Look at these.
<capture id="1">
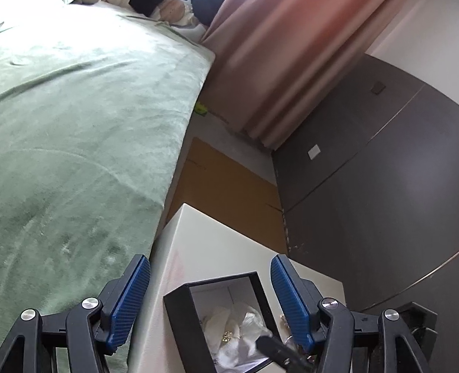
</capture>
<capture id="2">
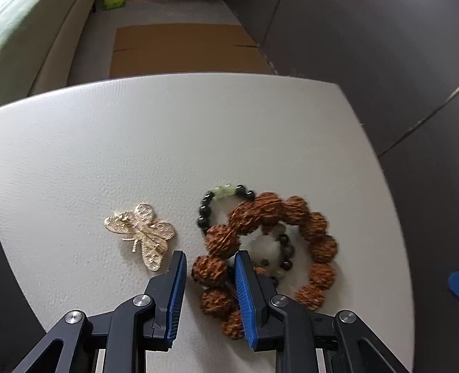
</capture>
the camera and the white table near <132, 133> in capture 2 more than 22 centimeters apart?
nope
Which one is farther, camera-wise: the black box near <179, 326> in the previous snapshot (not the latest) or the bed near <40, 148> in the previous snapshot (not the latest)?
Looks like the bed.
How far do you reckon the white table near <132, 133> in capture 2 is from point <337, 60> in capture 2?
It comes to 66.9 centimeters.
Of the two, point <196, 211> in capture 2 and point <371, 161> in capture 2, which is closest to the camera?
It looks like point <196, 211> in capture 2 is nearer.
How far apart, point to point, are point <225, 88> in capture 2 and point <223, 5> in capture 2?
The distance is about 143.2 centimeters.
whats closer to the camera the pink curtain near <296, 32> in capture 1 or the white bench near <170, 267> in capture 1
The white bench, I think.
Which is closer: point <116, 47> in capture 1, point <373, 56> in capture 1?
Point <116, 47> in capture 1 is the nearer one.
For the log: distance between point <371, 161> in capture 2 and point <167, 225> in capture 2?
roughly 19.3 centimeters
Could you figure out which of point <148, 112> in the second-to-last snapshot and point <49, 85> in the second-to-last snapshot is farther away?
Point <148, 112> in the second-to-last snapshot lies farther out.
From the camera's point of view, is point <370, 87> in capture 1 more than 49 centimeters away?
yep
